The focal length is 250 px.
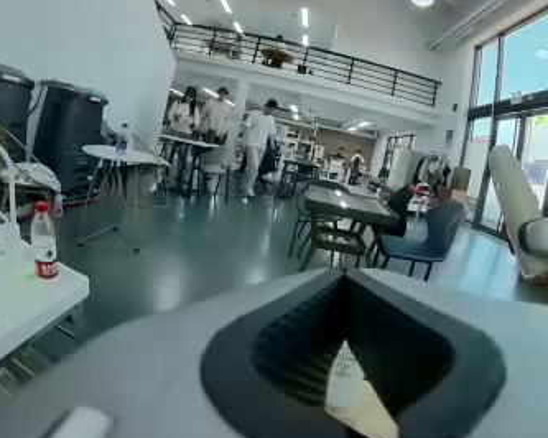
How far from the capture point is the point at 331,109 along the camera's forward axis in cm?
585.1

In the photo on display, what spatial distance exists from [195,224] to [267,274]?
1.027 m

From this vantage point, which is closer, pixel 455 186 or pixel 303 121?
pixel 455 186

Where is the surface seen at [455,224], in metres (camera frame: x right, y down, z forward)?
(1.124, 0.097, 1.341)

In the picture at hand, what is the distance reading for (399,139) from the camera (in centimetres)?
629.3

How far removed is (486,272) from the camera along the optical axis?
223.3cm

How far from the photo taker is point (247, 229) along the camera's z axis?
275.1 cm

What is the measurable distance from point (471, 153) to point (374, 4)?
4665mm

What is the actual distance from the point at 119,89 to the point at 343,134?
5547 millimetres

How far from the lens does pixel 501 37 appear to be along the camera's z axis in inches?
109.38

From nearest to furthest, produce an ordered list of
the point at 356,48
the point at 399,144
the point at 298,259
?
1. the point at 298,259
2. the point at 356,48
3. the point at 399,144

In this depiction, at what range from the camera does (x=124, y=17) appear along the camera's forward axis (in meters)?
2.339

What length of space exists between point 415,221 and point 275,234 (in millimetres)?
2963

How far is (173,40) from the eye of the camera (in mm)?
5497

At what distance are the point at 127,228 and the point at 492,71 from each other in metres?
6.683

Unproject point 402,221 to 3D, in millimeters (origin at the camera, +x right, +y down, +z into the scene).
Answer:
(1086, 64, 1987)

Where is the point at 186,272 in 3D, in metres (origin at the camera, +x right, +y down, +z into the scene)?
(-0.591, 0.371, 1.773)

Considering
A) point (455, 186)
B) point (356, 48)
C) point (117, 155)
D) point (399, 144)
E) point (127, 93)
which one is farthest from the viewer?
point (399, 144)

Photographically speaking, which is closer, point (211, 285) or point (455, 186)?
point (211, 285)

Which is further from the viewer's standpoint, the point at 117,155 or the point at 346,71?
the point at 346,71

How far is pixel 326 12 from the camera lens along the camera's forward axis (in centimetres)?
480.4

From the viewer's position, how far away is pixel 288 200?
4.409 meters

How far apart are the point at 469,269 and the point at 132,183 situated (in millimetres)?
4340
